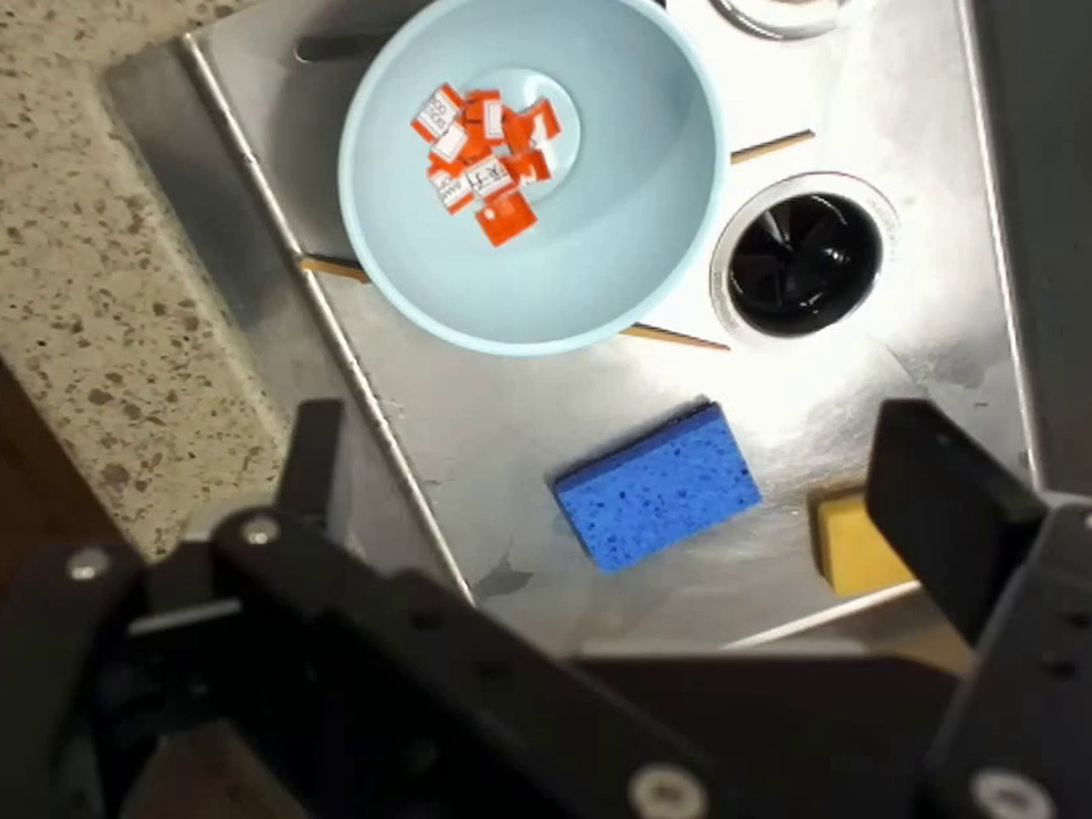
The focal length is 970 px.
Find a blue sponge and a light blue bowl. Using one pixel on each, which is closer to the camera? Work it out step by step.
Blue sponge: pixel (658, 485), depth: about 61.1 cm
Light blue bowl: pixel (627, 172), depth: about 50.1 cm
Comparison: 50.1 < 61.1
Answer: light blue bowl
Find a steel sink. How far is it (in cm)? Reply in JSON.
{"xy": [495, 587], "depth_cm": 65.0}
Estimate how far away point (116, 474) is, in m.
0.415
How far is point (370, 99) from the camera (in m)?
0.425
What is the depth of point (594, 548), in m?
0.626
